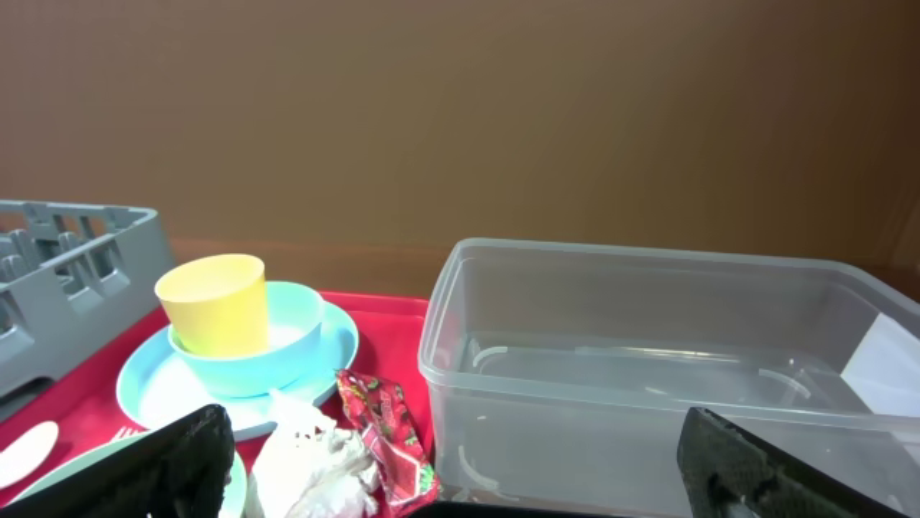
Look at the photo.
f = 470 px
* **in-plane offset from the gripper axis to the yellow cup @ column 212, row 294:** left: 7.0 inches and down: 3.6 inches
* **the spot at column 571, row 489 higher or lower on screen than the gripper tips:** lower
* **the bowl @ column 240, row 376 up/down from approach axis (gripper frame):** down: 5.6 inches
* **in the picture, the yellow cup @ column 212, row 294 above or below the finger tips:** above
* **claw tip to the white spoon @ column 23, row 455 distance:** 14.4 inches
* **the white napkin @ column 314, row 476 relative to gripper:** left: 3.2 inches, down: 6.1 inches and forward: 4.7 inches
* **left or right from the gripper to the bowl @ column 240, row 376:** left
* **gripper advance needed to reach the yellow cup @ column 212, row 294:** 8.6 inches
